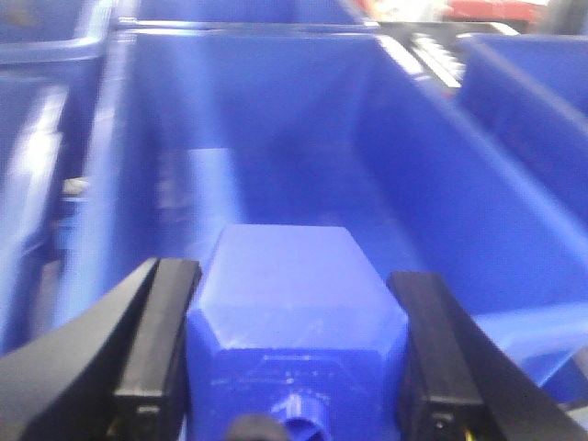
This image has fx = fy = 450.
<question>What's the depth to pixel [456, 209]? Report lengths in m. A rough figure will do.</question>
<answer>0.46 metres</answer>
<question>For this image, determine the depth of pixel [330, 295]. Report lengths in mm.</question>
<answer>93 millimetres</answer>
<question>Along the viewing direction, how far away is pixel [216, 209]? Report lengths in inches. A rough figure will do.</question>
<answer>22 inches</answer>
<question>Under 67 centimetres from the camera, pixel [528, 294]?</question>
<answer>Yes</answer>
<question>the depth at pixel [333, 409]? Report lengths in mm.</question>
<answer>82 millimetres</answer>
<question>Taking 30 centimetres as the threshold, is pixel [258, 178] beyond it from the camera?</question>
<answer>Yes</answer>
